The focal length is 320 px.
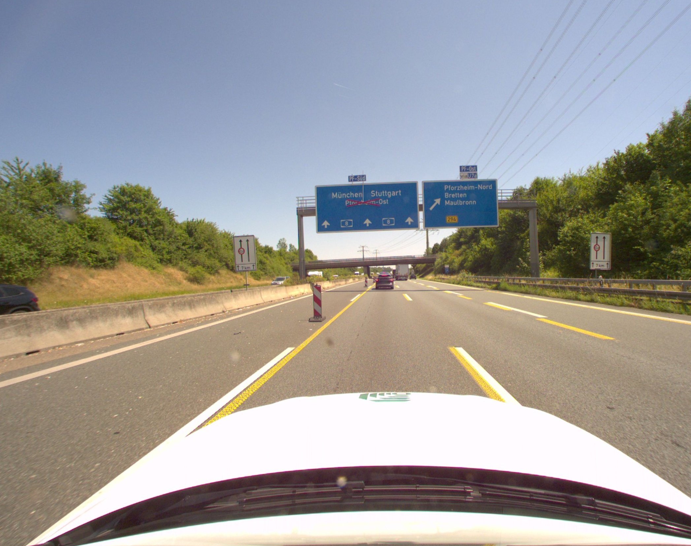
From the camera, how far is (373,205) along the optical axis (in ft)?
93.8

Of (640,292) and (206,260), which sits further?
(206,260)

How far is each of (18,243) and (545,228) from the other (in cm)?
5180

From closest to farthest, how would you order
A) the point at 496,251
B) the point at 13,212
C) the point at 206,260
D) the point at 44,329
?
1. the point at 44,329
2. the point at 13,212
3. the point at 496,251
4. the point at 206,260

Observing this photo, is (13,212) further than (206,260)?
No

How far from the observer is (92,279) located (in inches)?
1515

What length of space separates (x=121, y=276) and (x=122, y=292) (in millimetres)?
5380

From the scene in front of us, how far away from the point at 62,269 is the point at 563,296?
152ft

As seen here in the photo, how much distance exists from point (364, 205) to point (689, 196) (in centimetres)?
2165

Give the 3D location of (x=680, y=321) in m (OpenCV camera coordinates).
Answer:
(10.02, 1.44, 8.46)

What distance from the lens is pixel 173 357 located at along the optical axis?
21.7 feet

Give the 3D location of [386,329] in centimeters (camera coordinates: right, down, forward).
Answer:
(118, 152, 871)

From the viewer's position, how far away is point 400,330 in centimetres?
835

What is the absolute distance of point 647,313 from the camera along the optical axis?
1027 cm

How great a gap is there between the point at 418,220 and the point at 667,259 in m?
17.1

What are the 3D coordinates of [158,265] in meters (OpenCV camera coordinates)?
(-27.32, -1.09, 50.98)

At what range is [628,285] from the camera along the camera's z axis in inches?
528

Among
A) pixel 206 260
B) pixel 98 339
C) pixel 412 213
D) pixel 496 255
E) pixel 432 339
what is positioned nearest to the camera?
pixel 432 339

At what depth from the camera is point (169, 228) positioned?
5845cm

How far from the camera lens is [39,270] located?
107ft

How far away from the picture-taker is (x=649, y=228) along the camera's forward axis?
17.2 m

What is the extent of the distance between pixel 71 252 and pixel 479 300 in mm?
43014

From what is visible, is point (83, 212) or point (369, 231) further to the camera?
point (83, 212)
